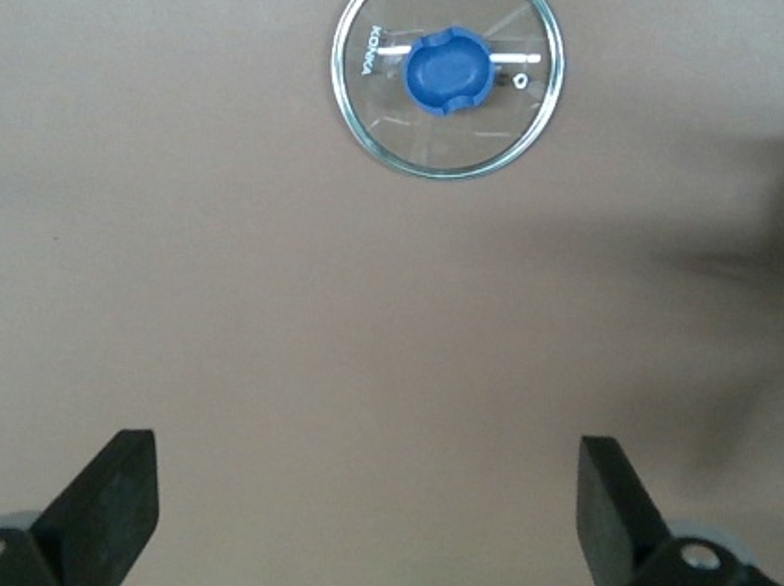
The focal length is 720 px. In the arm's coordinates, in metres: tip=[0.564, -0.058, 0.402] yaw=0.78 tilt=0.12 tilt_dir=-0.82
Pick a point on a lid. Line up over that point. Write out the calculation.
Lid: pixel (447, 67)
Where the gripper would land: (402, 176)
Gap right in the image ≈ 0.033 m
Gap up in the image ≈ 0.085 m
Image right, in the arm's axes = (cos(yaw), sin(yaw)) = (cos(0.78), sin(0.78)) = (0.711, 0.703)
Image up, in the arm's axes = (-sin(yaw), cos(yaw)) = (-0.703, 0.711)
Move = gap right × image right + gap up × image up = 0.033 × (0.711, 0.703) + 0.085 × (-0.703, 0.711) = (-0.036, 0.084) m
New position = tip + move = (0.564, -0.058) + (-0.036, 0.084) = (0.528, 0.026) m
Distance to move = √((-0.036)² + 0.084²) = 0.091 m
Lined up already (within 0.02 m)? 0.091 ≥ 0.02, so no
